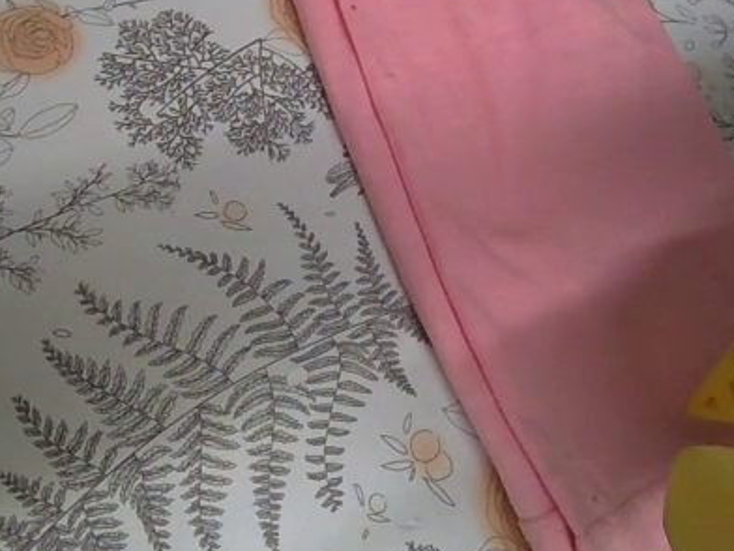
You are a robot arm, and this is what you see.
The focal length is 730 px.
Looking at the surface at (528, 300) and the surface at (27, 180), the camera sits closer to the surface at (27, 180).
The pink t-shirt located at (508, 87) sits 295 millimetres from the camera.
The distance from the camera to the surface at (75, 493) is 206 millimetres.
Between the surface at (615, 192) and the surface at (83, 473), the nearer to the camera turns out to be the surface at (83, 473).
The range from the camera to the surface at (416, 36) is 285 millimetres.
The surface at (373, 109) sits 270 millimetres from the camera.
